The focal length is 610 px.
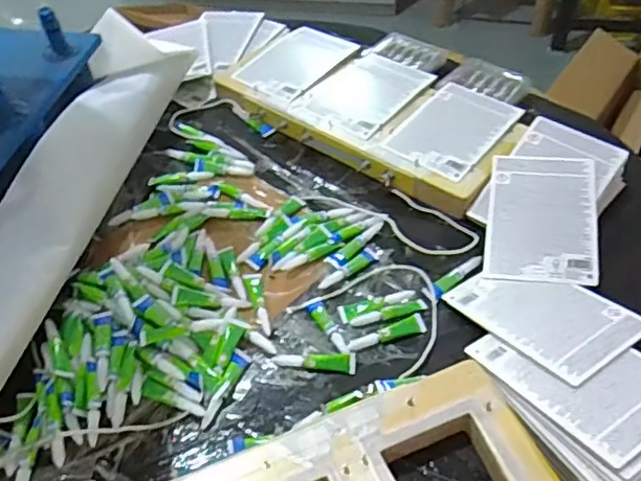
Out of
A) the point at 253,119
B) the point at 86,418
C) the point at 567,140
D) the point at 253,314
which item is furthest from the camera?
the point at 253,119

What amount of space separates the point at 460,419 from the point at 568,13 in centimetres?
218.1

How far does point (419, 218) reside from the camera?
2.385ft

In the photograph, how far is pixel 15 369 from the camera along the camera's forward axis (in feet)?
1.940

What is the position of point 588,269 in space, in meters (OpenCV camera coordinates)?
(0.280, 0.030, 0.641)

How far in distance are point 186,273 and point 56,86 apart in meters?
0.268

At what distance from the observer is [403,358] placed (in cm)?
61.2

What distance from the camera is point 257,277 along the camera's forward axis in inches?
26.60

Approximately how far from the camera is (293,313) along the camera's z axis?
647 millimetres

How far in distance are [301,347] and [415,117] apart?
13.92 inches

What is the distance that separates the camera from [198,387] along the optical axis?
581 millimetres

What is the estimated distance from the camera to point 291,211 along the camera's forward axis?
0.744 m

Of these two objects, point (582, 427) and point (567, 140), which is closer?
point (582, 427)

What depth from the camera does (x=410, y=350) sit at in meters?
0.620

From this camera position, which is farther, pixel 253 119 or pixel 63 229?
pixel 253 119

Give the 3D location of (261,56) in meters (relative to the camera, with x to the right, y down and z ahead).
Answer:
(-0.091, -0.282, 0.940)

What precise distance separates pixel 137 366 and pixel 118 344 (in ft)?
0.101

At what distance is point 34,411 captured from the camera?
57.8 cm

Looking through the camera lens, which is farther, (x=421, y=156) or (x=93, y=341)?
(x=421, y=156)

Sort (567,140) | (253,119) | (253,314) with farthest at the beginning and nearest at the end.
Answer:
(253,119) → (567,140) → (253,314)

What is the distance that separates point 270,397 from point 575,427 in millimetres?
273

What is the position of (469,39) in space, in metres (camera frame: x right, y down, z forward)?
(0.626, -0.846, 2.570)

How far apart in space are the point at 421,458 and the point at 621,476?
0.160 m
